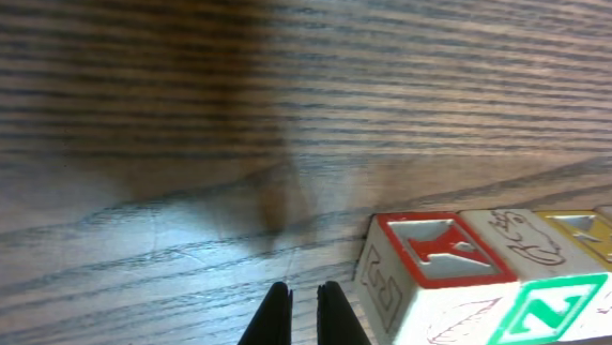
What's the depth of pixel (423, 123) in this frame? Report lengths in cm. Approximately 9.3 centimeters
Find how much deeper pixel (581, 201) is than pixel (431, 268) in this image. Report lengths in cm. Approximately 3.7 centimeters
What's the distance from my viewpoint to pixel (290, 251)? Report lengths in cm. Approximately 10.6 centimeters
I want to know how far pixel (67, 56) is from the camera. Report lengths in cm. Approximately 6.7 centimeters
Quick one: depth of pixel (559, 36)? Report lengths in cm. Approximately 8.9 centimeters
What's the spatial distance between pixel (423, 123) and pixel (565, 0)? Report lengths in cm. Approximately 4.3 centimeters
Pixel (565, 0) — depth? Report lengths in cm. Approximately 8.4 centimeters
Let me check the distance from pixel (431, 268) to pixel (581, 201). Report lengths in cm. Approximately 7.8 centimeters
